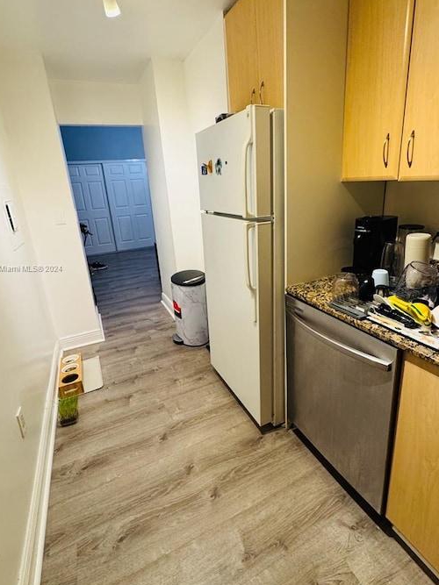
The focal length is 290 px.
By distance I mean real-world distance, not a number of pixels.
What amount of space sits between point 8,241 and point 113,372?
128 cm

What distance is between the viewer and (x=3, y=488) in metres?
1.20

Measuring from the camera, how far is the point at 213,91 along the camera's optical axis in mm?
2189

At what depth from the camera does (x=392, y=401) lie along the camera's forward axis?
3.62 feet

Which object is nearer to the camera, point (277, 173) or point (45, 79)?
point (277, 173)

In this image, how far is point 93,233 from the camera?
6.32m

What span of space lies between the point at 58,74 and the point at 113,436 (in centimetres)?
311

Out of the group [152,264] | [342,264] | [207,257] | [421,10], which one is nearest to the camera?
[421,10]

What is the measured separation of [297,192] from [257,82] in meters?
0.72

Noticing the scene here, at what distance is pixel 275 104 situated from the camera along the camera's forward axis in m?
1.39

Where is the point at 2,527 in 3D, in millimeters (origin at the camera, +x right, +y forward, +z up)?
(-756, 1131, -813)

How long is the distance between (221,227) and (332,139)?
736 millimetres

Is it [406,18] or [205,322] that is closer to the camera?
[406,18]

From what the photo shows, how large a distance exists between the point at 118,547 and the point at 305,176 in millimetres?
1872

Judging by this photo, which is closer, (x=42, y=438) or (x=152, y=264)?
(x=42, y=438)

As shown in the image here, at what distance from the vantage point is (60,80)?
8.88 feet

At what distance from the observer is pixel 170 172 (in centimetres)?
278

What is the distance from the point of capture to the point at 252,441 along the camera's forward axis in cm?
181

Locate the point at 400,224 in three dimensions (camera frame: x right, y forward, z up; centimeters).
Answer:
(102, 158, 39)

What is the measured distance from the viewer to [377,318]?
1.15 metres

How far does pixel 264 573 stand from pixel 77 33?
10.6ft

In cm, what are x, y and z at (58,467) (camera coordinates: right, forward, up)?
(-89, 177, -97)

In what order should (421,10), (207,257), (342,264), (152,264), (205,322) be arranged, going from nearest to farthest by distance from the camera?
1. (421,10)
2. (342,264)
3. (207,257)
4. (205,322)
5. (152,264)
